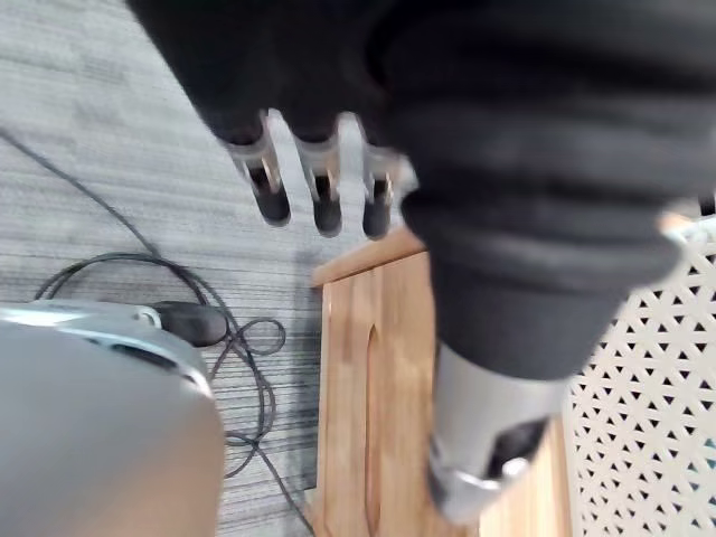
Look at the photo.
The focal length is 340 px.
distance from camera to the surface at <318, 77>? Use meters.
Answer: 0.063 meters
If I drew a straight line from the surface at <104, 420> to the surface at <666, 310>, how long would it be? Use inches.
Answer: 11.1 inches
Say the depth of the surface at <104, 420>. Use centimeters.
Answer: 12.8 centimeters
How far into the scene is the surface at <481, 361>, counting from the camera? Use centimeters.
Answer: 7.0 centimeters
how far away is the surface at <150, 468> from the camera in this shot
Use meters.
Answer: 0.134 meters
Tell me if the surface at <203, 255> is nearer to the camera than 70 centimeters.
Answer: Yes
